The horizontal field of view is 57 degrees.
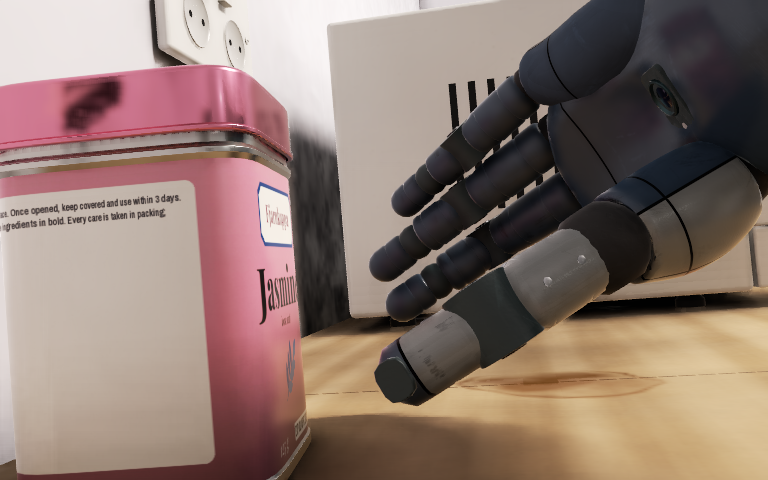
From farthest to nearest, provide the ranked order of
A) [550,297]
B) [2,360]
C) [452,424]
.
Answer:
[2,360] → [452,424] → [550,297]

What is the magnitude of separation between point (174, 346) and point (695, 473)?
0.137 m

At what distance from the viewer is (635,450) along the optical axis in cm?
20.3

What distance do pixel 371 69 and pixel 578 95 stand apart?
1.349 feet

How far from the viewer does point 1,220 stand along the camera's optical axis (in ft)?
0.636

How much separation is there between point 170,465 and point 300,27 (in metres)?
0.652

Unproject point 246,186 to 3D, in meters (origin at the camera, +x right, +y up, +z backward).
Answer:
(-0.038, 0.015, -0.194)

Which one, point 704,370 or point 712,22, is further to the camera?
point 704,370

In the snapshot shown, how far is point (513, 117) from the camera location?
9.47 inches

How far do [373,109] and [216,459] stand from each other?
0.455 meters

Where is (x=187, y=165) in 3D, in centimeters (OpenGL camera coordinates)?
(-5.2, 2.0, -18.8)

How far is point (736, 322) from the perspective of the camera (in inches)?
18.32

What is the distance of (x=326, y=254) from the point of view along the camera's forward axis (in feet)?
2.600

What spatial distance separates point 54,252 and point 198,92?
5.7 centimetres

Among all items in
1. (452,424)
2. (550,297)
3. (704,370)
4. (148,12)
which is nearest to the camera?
(550,297)

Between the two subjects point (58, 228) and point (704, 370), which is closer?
point (58, 228)

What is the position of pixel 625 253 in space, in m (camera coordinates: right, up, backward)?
(0.055, -0.003, -0.162)

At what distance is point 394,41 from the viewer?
0.604m

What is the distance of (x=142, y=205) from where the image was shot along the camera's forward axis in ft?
0.616

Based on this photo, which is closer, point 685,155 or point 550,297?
point 550,297

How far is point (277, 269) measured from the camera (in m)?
0.216

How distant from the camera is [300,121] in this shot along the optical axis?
73.7 cm

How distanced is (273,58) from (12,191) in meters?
0.501
